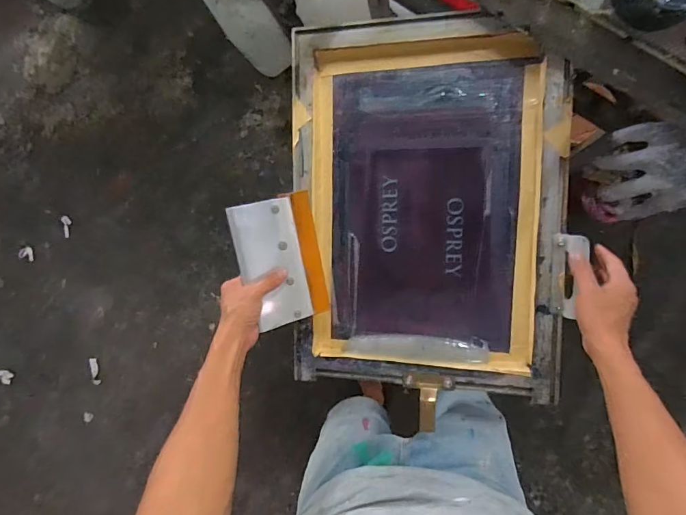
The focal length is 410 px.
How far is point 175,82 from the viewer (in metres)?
1.447

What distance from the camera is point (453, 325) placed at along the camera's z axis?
2.196 feet

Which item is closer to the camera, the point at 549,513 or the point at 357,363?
the point at 357,363

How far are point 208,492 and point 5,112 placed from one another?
69.75 inches

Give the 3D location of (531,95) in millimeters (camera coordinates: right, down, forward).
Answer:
(285, -244, 602)

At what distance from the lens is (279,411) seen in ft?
4.436

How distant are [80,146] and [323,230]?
1308mm

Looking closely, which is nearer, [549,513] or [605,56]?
[605,56]

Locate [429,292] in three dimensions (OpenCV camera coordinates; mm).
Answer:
(145, 58, 679)

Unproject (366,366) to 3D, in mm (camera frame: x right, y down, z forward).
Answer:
(41, 183, 689)

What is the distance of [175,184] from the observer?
1.465m

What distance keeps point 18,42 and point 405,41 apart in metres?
1.602

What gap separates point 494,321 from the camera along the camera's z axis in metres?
0.651

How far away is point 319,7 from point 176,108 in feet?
2.303

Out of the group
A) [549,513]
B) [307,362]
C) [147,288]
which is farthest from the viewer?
[147,288]

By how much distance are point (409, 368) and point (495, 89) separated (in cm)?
46.5

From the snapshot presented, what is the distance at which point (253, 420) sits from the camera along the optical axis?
1.363 metres

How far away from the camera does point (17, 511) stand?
1568 millimetres

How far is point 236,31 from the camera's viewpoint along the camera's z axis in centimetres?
113.5

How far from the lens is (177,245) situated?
149.0 centimetres

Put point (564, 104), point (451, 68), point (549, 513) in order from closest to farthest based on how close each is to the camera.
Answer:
point (564, 104), point (451, 68), point (549, 513)

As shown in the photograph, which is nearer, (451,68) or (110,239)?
(451,68)

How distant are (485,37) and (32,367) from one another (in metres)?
1.818
